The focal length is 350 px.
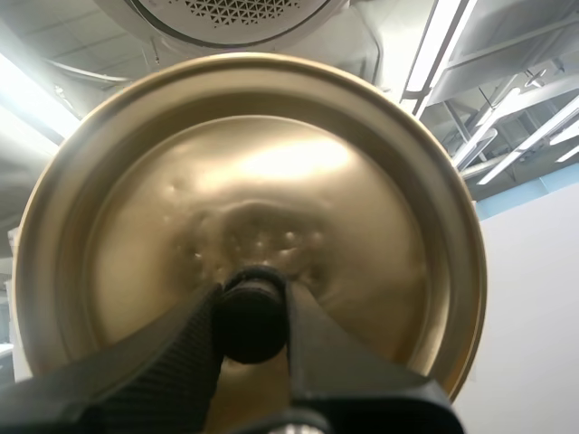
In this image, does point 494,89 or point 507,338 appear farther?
point 494,89

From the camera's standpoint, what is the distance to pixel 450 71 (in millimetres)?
2491

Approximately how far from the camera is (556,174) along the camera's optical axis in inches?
212.96

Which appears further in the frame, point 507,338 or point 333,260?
point 507,338

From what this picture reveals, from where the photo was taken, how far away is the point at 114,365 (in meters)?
0.07

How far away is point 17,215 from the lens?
230.1cm

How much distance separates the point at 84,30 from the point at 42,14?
206mm

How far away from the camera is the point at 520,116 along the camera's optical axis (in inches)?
188.69

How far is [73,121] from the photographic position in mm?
1542

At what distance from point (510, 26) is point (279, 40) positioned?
1.80 meters

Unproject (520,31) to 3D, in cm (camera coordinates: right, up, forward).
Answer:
(153.1, 126.2, 237.2)

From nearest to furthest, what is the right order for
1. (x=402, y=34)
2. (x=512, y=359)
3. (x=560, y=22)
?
1. (x=512, y=359)
2. (x=402, y=34)
3. (x=560, y=22)

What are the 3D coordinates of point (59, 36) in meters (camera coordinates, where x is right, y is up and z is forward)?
(-1.419, 1.078, 2.089)

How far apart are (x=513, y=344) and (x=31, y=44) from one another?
2.73 m

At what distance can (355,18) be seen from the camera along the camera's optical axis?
1.88 metres

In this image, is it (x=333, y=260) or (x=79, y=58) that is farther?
(x=79, y=58)

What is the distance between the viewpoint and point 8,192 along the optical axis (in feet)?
6.86

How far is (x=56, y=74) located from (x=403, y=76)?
209.7 centimetres

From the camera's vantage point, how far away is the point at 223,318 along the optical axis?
0.11 metres

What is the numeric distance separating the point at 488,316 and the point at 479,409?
0.445 ft

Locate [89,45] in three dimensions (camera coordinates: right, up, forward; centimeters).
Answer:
(-130.9, 108.1, 220.3)

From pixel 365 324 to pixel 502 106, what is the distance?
3971 mm

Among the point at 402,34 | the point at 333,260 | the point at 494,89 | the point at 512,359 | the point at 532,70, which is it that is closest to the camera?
the point at 333,260
